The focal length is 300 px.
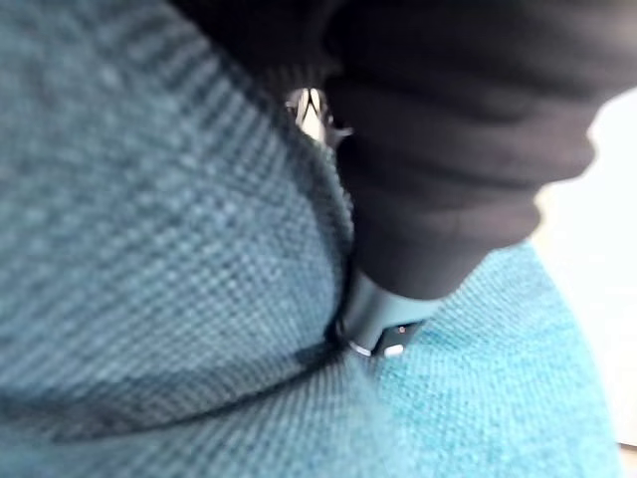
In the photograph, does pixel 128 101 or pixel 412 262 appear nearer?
pixel 128 101

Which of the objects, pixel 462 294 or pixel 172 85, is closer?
pixel 172 85

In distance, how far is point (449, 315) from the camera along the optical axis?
0.302 feet

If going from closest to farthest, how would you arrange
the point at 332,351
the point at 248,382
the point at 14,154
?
the point at 14,154 → the point at 248,382 → the point at 332,351

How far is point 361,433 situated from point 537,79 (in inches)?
2.68

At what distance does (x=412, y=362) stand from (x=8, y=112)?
97 mm

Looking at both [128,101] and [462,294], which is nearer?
[128,101]

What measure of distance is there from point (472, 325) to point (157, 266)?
8.6cm

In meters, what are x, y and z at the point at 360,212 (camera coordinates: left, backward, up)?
(-0.007, -0.064, 0.008)

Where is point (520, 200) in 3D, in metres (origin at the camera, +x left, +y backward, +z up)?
(-0.034, -0.053, 0.008)

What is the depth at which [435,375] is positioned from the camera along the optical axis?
0.291 feet

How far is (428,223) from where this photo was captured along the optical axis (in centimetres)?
5.6

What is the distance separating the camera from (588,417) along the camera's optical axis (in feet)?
0.280

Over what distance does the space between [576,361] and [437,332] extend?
0.147ft

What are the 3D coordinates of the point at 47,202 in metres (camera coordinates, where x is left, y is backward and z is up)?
(0.033, -0.035, 0.005)

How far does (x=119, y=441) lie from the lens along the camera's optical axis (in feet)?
0.145

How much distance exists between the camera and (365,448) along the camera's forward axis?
0.060m

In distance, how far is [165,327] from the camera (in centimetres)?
4.8

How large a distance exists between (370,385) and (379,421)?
0.011 meters

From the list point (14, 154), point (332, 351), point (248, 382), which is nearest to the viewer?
point (14, 154)

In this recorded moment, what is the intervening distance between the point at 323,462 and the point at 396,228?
0.043 metres

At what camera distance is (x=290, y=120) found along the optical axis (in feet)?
0.209

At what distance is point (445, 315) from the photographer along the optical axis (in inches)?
3.63
